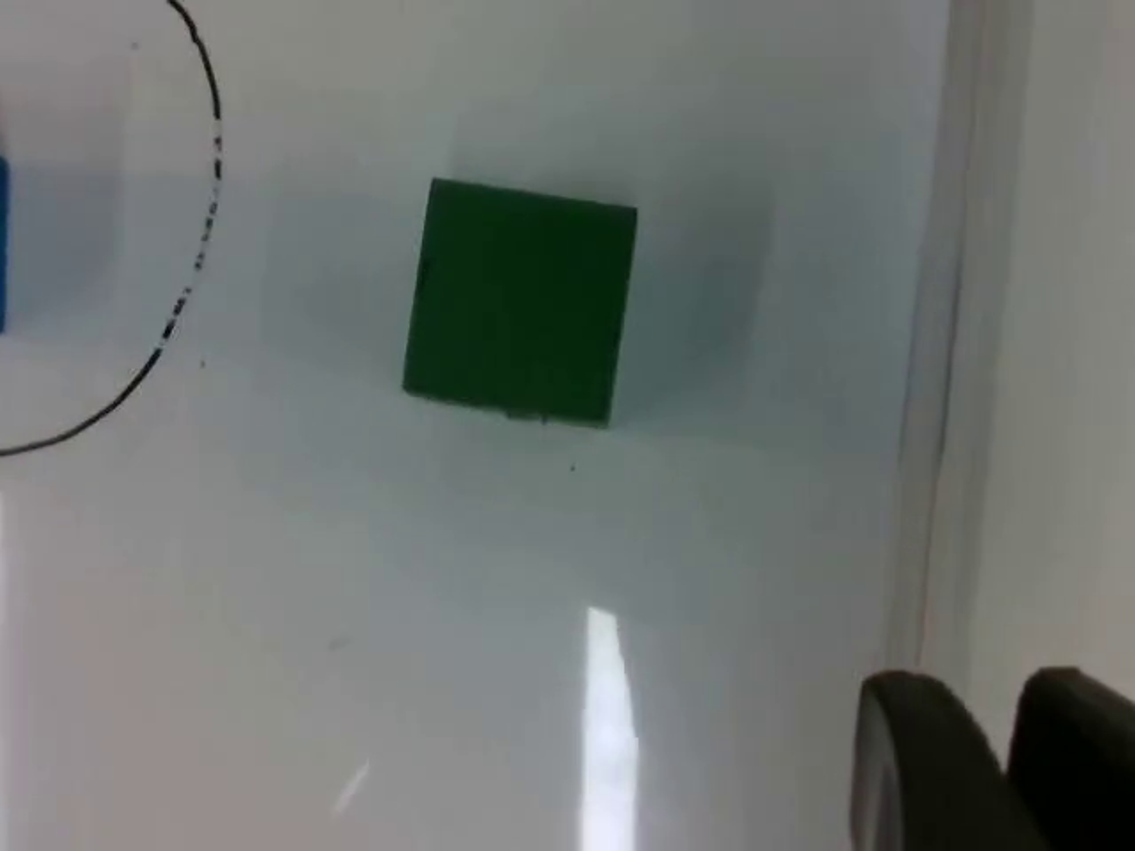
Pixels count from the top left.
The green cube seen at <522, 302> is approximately 4.8 centimeters in width.
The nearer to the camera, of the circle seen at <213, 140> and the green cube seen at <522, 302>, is the green cube.
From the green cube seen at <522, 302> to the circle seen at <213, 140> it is 11.8 centimeters.
